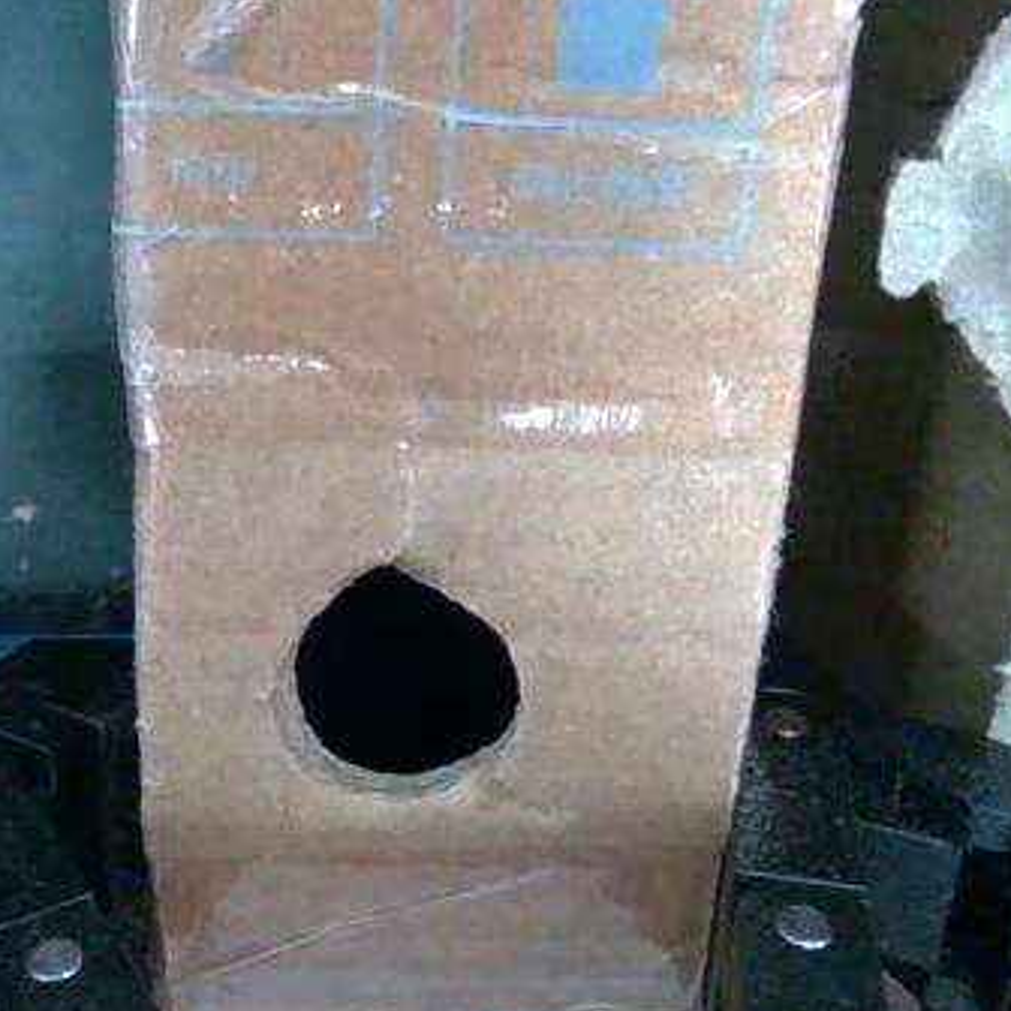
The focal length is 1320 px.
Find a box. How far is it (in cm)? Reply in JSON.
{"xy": [485, 7], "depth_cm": 8.7}
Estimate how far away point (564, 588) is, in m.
0.10
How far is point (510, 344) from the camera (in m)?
0.10
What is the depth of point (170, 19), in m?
0.09
